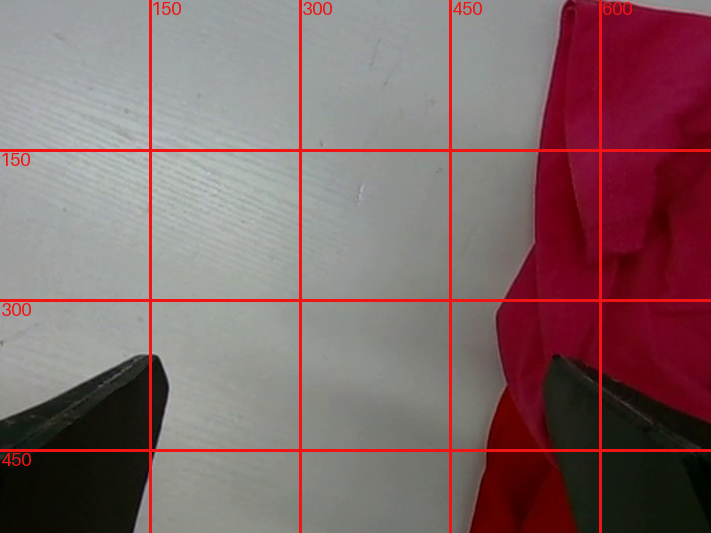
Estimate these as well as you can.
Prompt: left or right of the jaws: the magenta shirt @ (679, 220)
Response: right

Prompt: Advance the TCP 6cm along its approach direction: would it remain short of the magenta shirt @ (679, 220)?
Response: Yes

